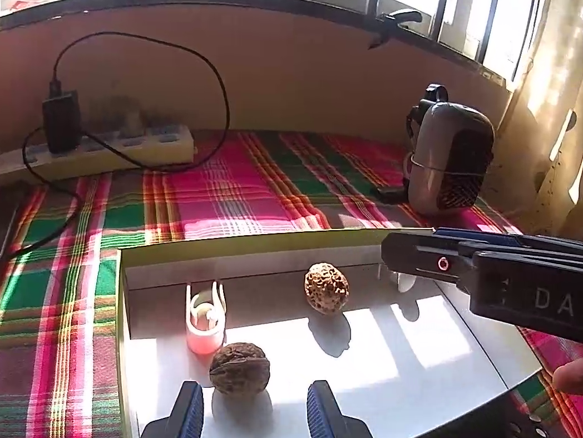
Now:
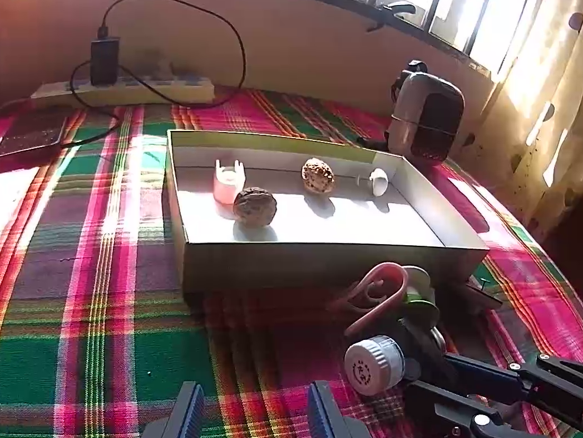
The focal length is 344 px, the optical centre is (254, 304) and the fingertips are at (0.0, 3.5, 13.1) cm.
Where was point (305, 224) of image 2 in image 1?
[310, 366]
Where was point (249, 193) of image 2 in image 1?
[229, 359]
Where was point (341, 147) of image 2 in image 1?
[354, 228]
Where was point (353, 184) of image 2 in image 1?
[372, 279]
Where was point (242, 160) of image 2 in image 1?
[223, 277]
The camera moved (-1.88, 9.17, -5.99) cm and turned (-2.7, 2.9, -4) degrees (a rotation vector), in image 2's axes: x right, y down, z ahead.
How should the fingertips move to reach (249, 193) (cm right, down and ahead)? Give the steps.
Same point in image 1: (229, 359)
Lens distortion: small
Corrected for the turn = (229, 359) rotated by (2.7, -2.9, 4) degrees = (208, 340)
Parallax in y = 340 − 193 = 147 px
Pixels from centre = 340 − 304 = 36 px
Depth = (focal length × move down − pixels from centre × move ahead) / parallax = (344 × 9.17 − 36 × (-5.99)) / 147 = (3154.48 − (-215.64)) / 147 = 3370.12 / 147 = 22.9 cm
Right of the camera ≈ -0.3 cm
Down from the camera ≈ -7.6 cm
From the fingertips = (right, down, depth) − fingertips = (-0.3, -7.6, 22.9) − (0.0, 3.5, 13.1) = (-0.3, -11.1, 9.8) cm
Between the fingers? no
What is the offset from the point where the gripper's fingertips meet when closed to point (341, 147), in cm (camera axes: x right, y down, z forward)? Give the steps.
Same point in image 1: (354, 228)
Lens distortion: too large to triangulate
Estimated depth ≈ 29.6 cm
Right of the camera ≈ 8.3 cm
Down from the camera ≈ -14.9 cm
From the fingertips = (right, down, depth) − fingertips = (8.3, -14.9, 29.6) − (0.0, 3.5, 13.1) = (8.3, -18.4, 16.5) cm
Between the fingers? no
